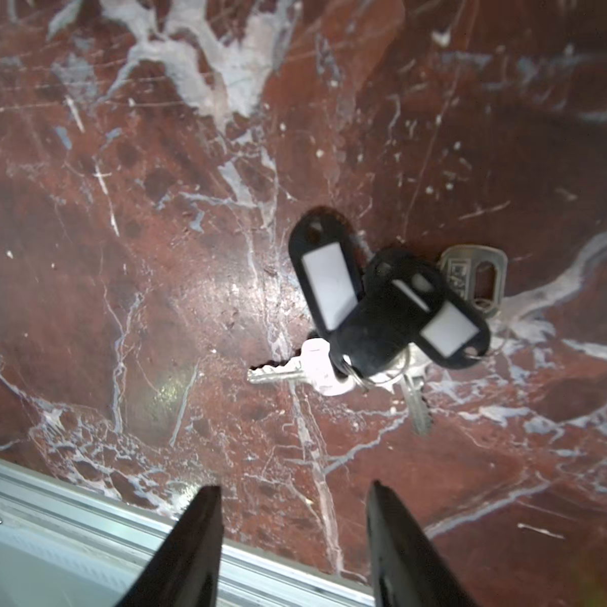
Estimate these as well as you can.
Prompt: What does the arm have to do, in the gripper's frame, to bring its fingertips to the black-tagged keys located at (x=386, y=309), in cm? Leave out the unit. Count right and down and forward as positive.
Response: +3.2, -3.2, +4.7

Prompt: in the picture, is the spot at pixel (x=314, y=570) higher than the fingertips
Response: no

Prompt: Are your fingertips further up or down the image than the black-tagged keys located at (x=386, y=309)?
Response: down

